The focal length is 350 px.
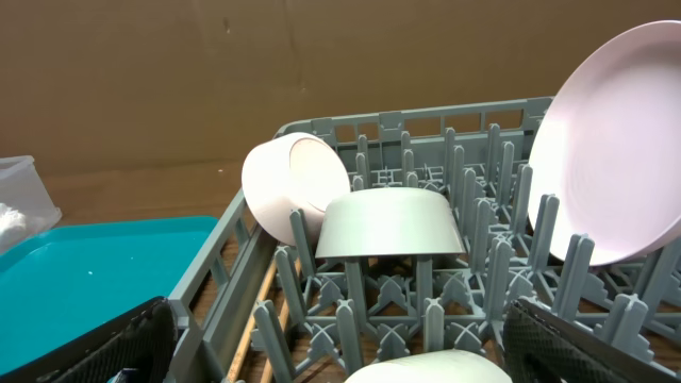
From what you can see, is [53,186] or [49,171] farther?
[49,171]

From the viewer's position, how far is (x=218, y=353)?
9.80 inches

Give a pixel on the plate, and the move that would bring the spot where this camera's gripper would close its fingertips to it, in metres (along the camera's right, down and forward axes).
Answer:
[607, 160], offset (0.230, -0.061, 0.196)

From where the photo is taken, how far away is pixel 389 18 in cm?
51.1

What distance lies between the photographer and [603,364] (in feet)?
0.20

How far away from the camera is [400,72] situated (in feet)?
1.80

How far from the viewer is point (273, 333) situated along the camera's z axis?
0.21 meters

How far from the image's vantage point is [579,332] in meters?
0.07

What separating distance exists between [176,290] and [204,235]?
0.23 metres

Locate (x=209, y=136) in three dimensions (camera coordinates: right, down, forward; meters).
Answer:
(-0.240, -0.100, 0.644)

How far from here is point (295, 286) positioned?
0.26 m

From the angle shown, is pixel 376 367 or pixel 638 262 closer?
pixel 376 367

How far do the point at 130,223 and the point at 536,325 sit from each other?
0.52 meters

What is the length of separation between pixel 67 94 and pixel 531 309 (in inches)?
31.52

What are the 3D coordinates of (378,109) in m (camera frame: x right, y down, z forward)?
(0.069, -0.137, 0.583)

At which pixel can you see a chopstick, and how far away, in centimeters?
[246, 339], 27.4 centimeters

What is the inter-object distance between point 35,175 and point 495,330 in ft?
2.06

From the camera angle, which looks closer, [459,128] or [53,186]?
[459,128]

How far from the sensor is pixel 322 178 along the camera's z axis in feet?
1.14
